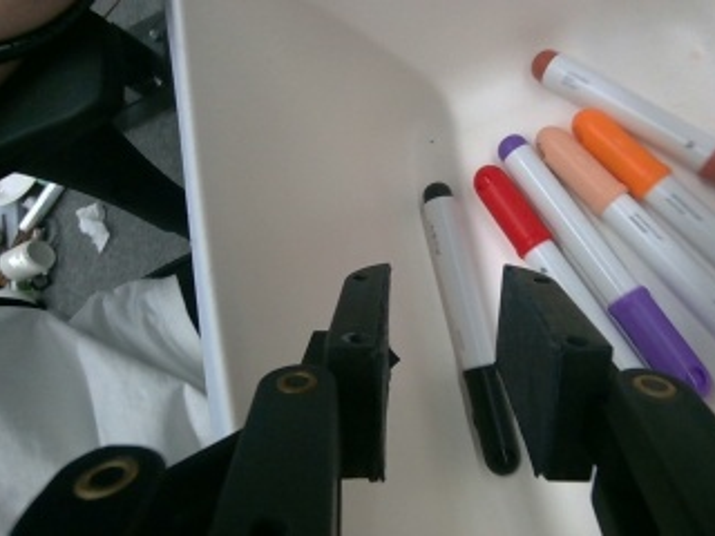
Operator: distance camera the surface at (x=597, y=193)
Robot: 196 mm.
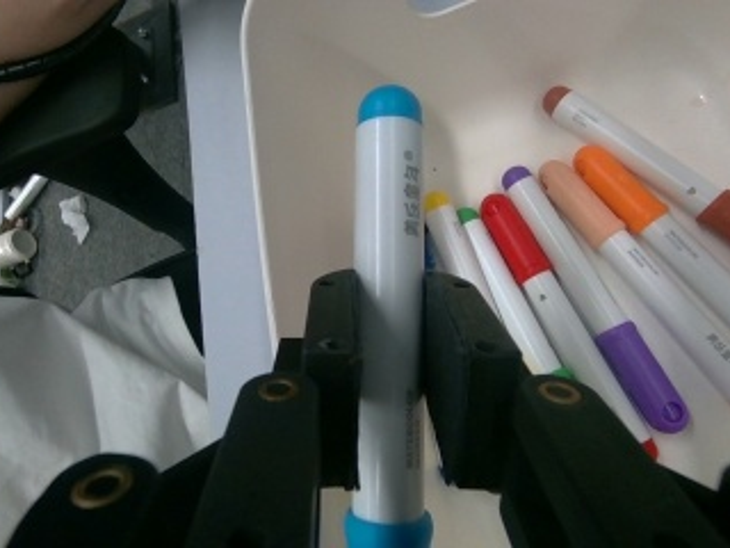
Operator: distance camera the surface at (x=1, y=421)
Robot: 324 mm.
